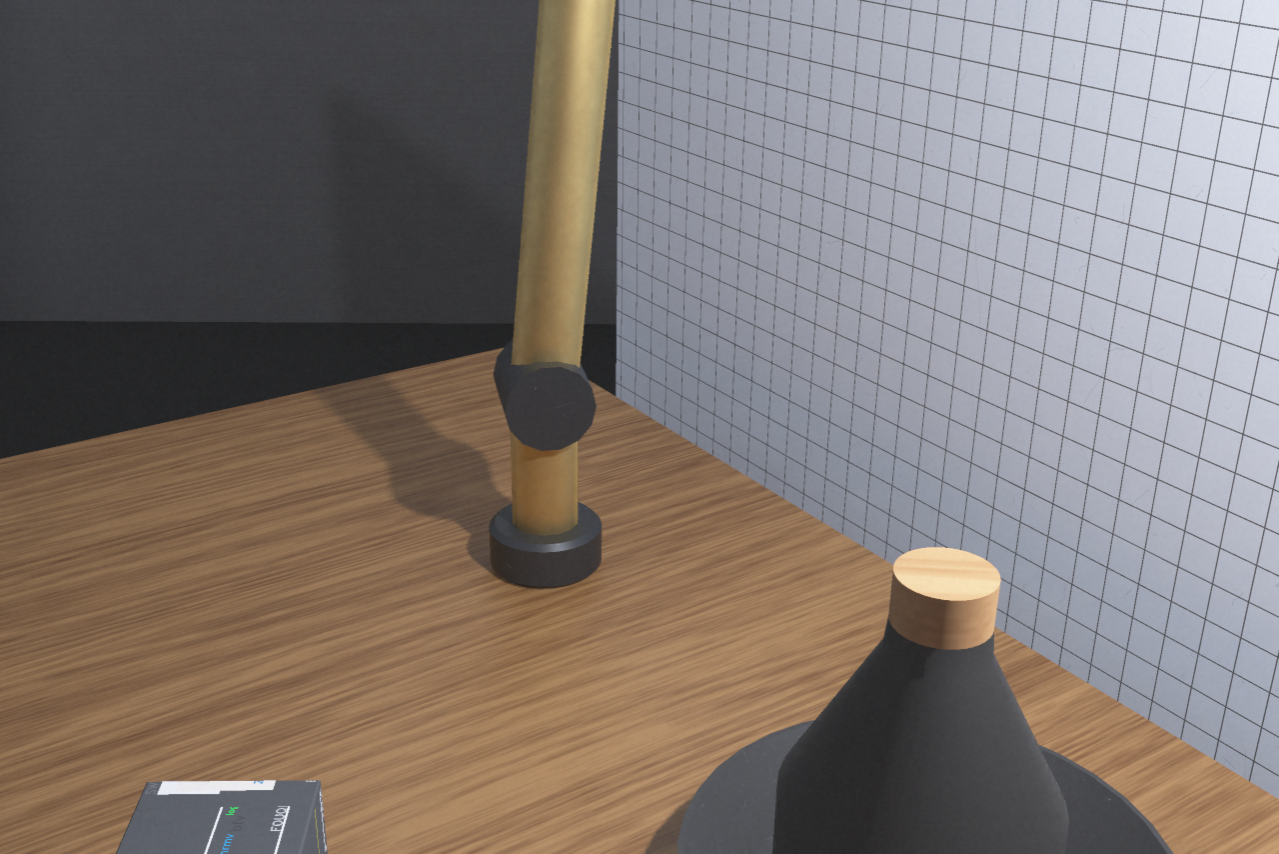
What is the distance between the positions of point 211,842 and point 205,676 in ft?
1.400

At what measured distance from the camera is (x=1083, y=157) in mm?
961

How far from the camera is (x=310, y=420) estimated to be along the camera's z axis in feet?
4.118

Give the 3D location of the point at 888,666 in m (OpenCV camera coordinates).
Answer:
(0.072, 0.069, 0.416)

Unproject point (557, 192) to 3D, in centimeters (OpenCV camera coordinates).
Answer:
(-5.1, -14.6, 90.3)

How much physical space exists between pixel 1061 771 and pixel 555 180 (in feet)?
1.491

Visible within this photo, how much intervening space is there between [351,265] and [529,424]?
3165 millimetres

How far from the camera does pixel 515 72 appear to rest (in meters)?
3.793

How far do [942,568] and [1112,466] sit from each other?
63.3cm

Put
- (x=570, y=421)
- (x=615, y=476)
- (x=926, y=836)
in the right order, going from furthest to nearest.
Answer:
(x=615, y=476), (x=570, y=421), (x=926, y=836)

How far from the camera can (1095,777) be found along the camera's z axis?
2.463ft

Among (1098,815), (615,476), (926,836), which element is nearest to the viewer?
(926,836)

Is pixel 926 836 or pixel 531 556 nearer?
pixel 926 836

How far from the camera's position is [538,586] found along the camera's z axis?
3.275ft

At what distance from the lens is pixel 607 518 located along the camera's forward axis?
3.604 ft

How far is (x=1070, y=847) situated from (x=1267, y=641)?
0.264 metres

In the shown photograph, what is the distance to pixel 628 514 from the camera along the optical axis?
110.5 centimetres

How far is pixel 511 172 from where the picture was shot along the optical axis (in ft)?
12.803

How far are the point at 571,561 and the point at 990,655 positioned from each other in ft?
1.975

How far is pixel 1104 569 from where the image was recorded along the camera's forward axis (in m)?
1.026

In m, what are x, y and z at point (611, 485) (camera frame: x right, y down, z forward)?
(-0.023, 0.046, 1.149)

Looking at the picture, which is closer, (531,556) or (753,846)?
(753,846)

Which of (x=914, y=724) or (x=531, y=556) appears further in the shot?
(x=531, y=556)
